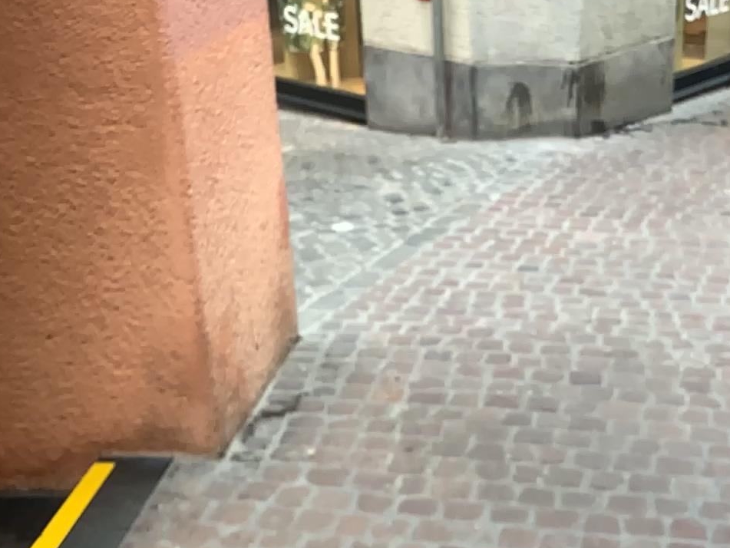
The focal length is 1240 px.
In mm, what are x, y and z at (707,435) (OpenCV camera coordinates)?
(914, 433, 3255)

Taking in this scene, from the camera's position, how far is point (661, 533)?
9.12ft

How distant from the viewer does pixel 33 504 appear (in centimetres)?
325

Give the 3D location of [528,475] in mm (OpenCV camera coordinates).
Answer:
(408, 504, 3073)

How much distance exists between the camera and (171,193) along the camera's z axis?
302cm

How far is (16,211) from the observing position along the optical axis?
10.1ft

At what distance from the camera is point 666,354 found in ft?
12.5

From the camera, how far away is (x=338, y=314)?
4248 millimetres

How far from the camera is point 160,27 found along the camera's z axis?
9.43ft

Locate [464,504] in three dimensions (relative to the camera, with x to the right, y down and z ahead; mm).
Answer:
(239, 550, 2945)

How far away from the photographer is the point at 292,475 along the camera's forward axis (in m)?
3.12

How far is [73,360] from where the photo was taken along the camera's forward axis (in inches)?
127
